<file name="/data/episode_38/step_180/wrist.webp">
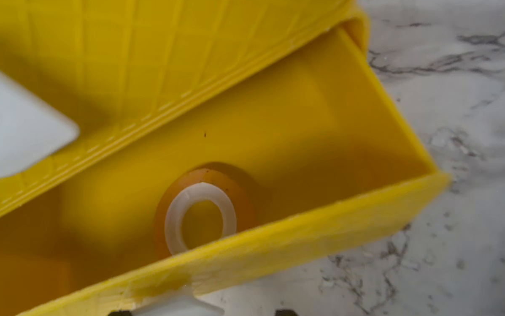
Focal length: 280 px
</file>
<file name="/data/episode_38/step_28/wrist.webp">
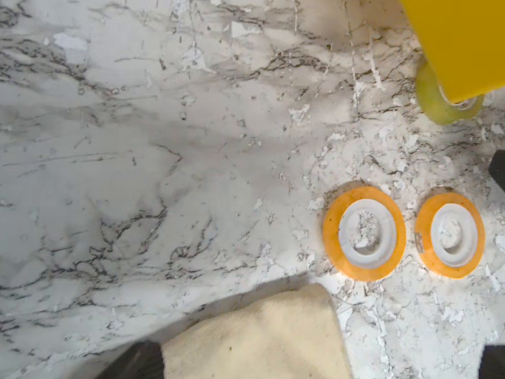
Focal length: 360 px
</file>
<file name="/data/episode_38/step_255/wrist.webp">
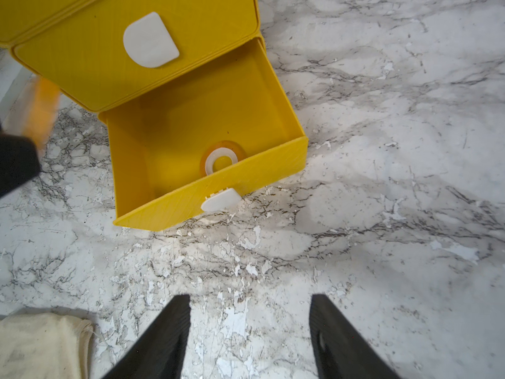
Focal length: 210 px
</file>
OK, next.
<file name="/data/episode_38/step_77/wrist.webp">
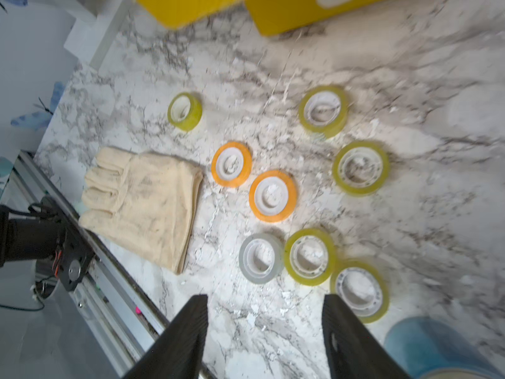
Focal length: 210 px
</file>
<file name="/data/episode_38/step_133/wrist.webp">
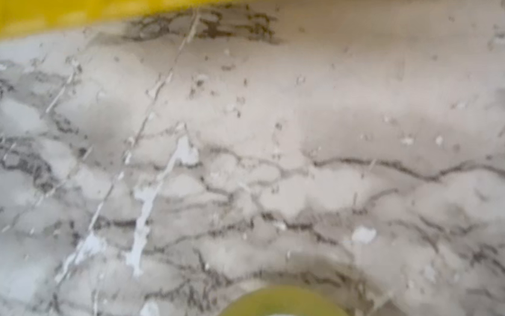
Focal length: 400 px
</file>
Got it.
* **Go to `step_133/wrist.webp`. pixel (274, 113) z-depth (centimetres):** 13.4
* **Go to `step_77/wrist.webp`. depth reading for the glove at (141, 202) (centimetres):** 31.6
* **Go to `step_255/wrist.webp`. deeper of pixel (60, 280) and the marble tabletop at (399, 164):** pixel (60, 280)
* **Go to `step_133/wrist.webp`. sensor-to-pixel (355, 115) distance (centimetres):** 12.8
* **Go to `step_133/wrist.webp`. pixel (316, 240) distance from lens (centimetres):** 11.5
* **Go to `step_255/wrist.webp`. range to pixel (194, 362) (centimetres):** 19.7
